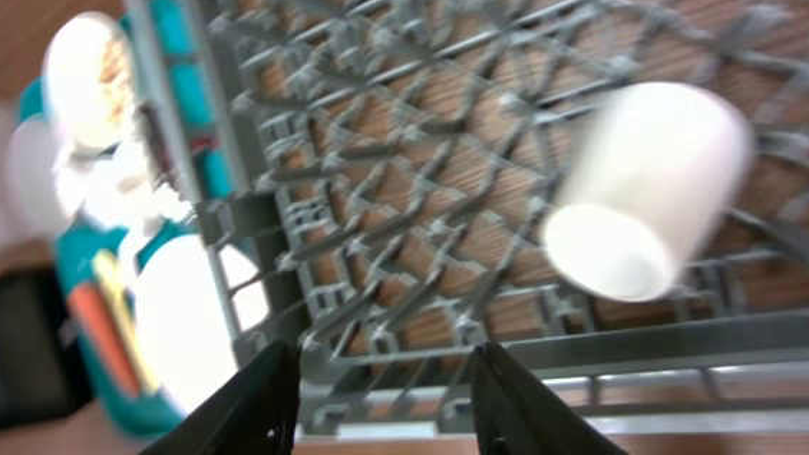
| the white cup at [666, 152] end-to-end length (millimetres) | 102 |
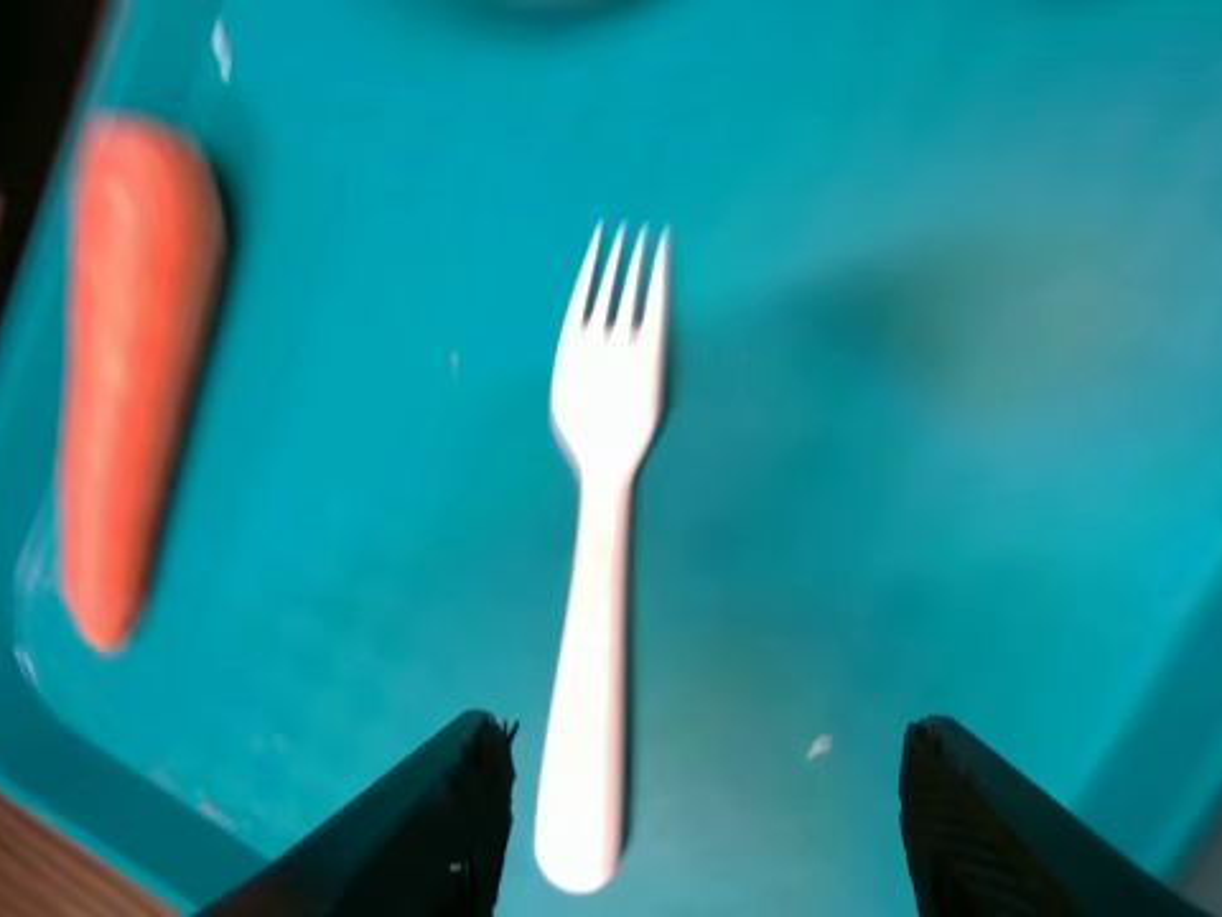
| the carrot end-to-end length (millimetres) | 134 |
